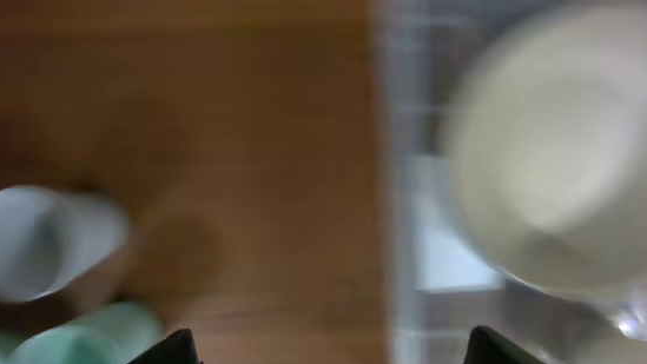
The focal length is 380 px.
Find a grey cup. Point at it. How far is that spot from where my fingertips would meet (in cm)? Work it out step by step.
Where the fingertips would meet: at (333, 348), depth ≈ 9.5 cm
Grey cup: at (30, 240), depth ≈ 31.3 cm
Ahead = object depth − fingertip depth = 31.3 − 9.5 = 21.8 cm
Right of the fingertips ≈ -25.3 cm
Down from the fingertips ≈ -1.1 cm
Total distance = √(ahead² + right² + down²) = √(21.8² + (-25.3)² + (-1.1)²) = 33.4 cm
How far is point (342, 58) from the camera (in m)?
0.333
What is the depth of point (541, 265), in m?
0.311
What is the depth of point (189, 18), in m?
0.327
